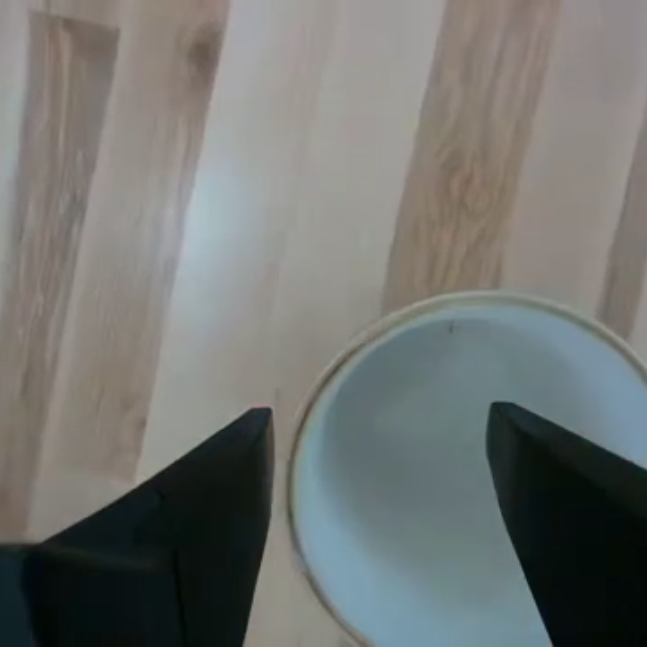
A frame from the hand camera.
Prompt: In gripper terms, how much left/right and up/down until the tool tip points at the cream-white ceramic mug near <403, 547>?
Response: 1.0 inches right, 4.9 inches down.

